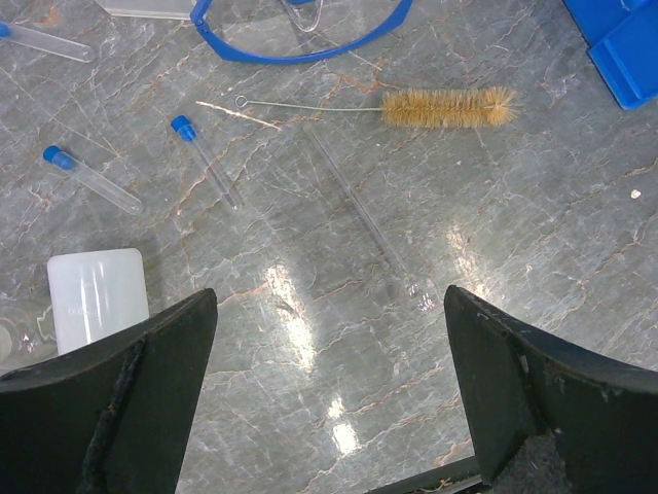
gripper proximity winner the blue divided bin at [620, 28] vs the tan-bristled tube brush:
the tan-bristled tube brush
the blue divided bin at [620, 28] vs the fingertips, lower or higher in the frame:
higher
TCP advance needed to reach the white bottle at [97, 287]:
7 centimeters
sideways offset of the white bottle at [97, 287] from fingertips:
left by 16 centimeters
